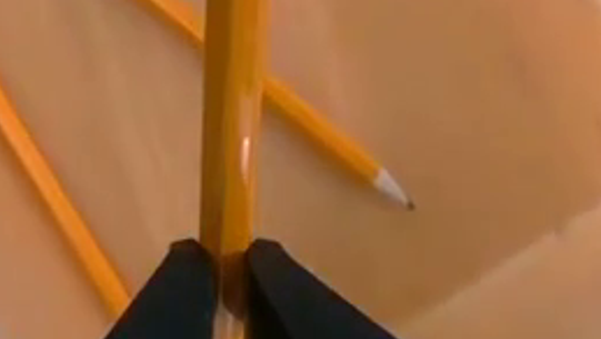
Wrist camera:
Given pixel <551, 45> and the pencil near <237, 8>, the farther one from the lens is pixel <551, 45>.
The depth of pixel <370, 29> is 21.6 cm.
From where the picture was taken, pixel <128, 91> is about 21.1 cm away.
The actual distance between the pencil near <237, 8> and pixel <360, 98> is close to 12.7 cm.
